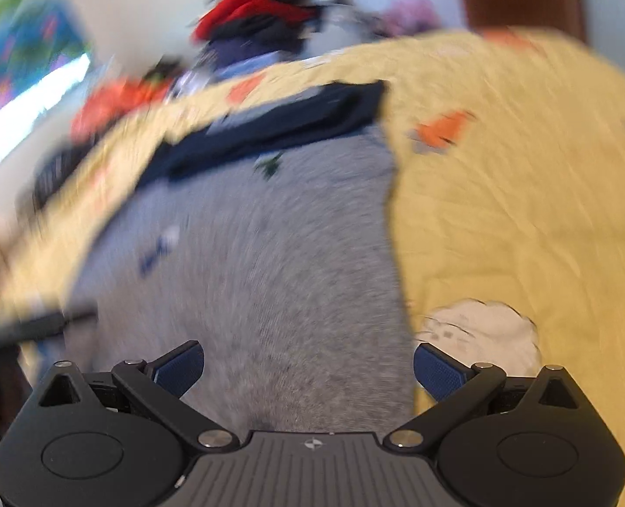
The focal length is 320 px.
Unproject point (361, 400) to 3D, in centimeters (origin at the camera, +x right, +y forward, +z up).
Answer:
(2.6, 16.0, -7.8)

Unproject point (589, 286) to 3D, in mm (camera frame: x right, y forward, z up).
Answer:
(176, 149, -18)

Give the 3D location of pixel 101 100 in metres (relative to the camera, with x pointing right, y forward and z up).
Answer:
(-0.798, 0.944, 0.591)

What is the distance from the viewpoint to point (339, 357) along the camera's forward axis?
0.182 m

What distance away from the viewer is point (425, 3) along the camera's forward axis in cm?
148.6

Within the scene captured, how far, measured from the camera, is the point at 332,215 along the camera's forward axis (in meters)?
0.270

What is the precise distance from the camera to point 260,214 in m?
0.305

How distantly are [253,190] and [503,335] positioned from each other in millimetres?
275

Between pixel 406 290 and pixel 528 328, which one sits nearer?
pixel 528 328

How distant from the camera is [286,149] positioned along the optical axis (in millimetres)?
382

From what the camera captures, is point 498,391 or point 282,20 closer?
point 498,391

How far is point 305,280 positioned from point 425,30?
2.109m

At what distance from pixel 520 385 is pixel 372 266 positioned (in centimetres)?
14.9

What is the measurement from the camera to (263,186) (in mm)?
341

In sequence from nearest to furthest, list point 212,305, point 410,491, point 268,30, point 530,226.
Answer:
point 410,491 → point 530,226 → point 212,305 → point 268,30

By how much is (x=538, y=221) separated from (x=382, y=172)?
0.468 ft

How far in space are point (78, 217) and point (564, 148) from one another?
2.605 ft

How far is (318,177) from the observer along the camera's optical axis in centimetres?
31.4

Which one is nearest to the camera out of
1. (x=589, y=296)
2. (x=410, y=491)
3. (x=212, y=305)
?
(x=410, y=491)

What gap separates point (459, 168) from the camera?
259mm

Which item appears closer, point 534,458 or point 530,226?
point 534,458

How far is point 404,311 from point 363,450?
0.471ft

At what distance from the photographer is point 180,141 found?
557 millimetres
